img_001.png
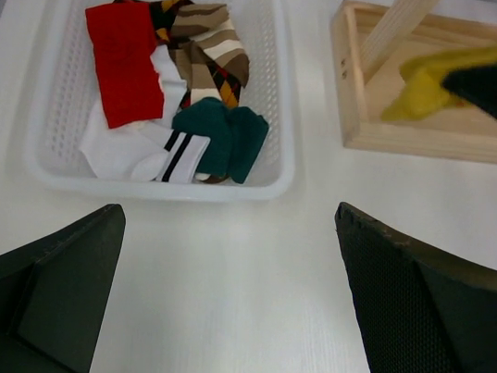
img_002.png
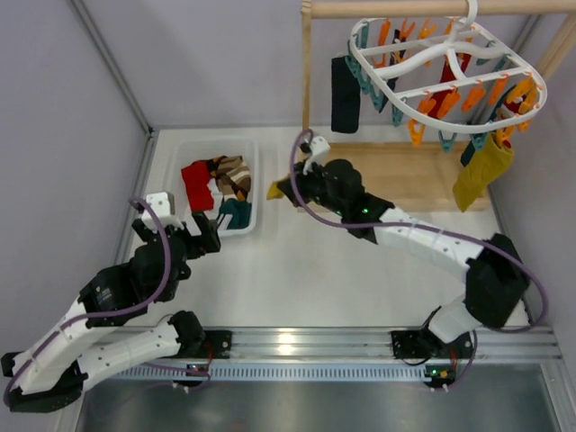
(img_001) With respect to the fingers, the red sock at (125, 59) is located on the left.
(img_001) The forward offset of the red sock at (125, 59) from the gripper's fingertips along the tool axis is 0.306 m.
